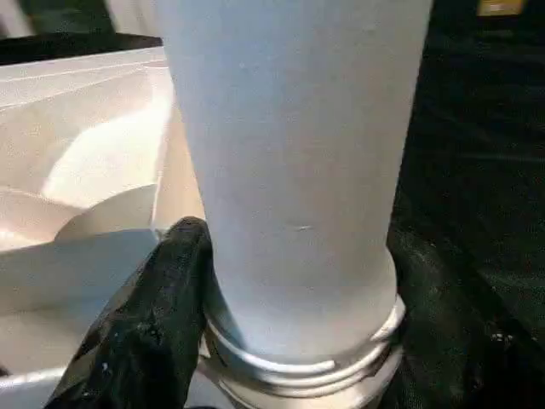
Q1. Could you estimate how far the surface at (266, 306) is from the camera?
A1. 2.8 in

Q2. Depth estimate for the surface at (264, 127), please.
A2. 1.9 in

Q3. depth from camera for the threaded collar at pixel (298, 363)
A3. 3.0 in

